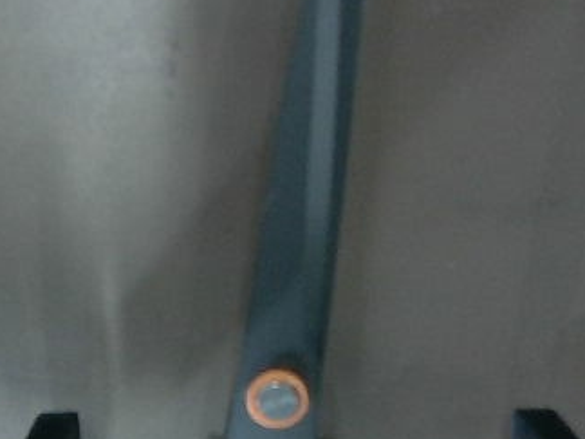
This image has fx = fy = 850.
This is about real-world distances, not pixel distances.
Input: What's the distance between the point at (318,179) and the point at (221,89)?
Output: 2.1cm.
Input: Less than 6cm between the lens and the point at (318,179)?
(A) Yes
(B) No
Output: (B)
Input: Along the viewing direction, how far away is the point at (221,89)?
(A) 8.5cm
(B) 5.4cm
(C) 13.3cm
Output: (C)
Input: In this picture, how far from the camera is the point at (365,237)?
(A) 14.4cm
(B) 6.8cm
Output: (A)
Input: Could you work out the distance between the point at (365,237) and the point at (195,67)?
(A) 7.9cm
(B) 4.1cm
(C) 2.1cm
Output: (B)
